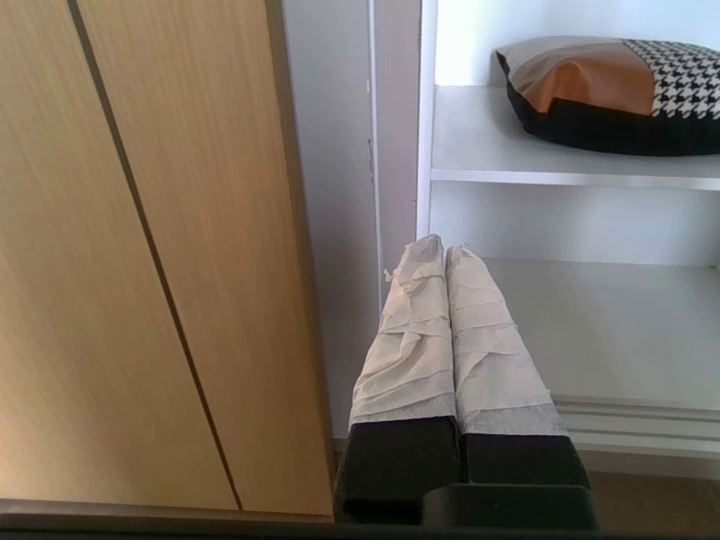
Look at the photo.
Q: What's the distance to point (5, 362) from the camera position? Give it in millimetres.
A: Estimated at 608 millimetres.
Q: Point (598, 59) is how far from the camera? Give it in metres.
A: Around 0.665 metres.
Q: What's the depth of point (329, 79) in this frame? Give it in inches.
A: Its depth is about 20.8 inches.
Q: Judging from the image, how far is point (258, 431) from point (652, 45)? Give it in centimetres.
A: They're about 87.4 centimetres apart.
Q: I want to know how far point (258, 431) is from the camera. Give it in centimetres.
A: Point (258, 431) sits about 65.1 centimetres away.
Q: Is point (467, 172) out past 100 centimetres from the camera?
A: No
